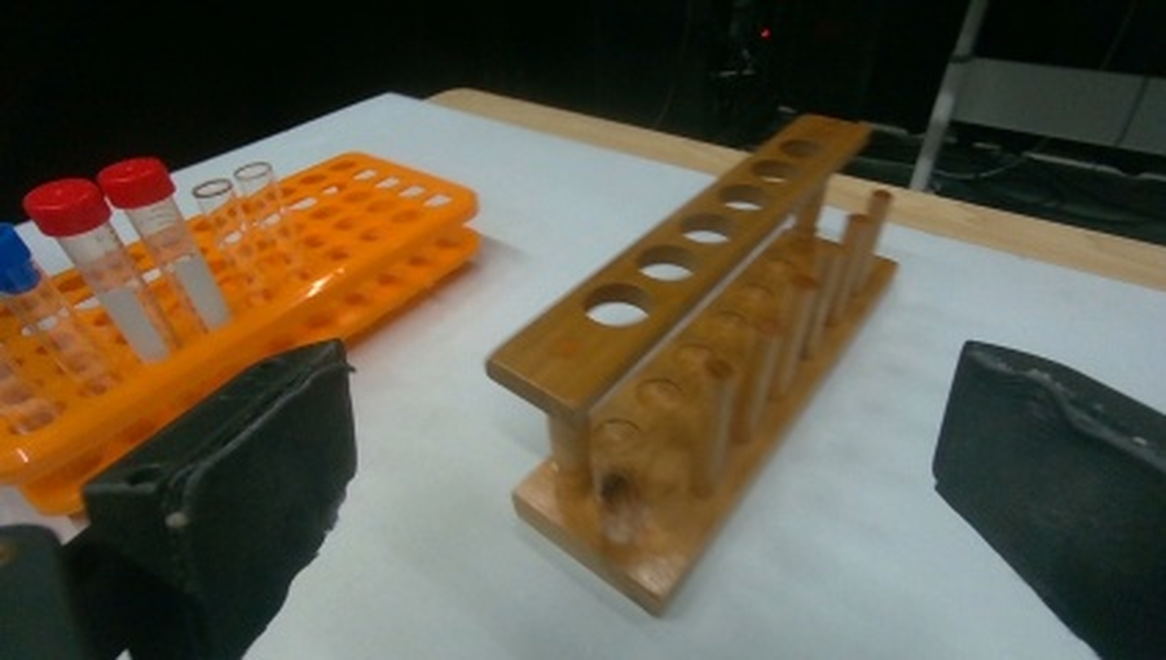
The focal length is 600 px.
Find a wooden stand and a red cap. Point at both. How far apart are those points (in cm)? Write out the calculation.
Wooden stand: pixel (669, 386), depth ≈ 26.5 cm
Red cap: pixel (67, 207), depth ≈ 19.4 cm
Gap in the image plane ≈ 21.7 cm
Depth gap = 26.5 − 19.4 = 7.1 cm
Straight-line distance = √(gap in the image plane² + depth gap²) = √(21.7² + 7.1²) = 22.8 cm
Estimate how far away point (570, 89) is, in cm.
162.3
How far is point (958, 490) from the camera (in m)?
0.083
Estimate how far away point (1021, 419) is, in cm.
7.3
